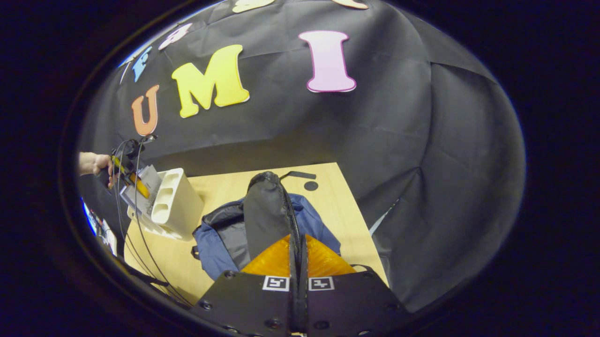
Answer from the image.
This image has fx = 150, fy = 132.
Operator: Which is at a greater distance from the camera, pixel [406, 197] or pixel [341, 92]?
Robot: Pixel [406, 197] sits farther back.
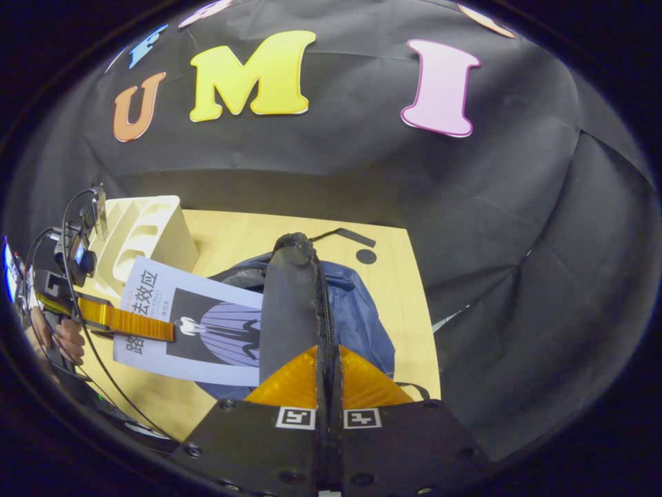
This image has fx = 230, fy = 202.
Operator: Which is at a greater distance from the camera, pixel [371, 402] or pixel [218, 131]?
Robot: Pixel [218, 131] sits farther back.
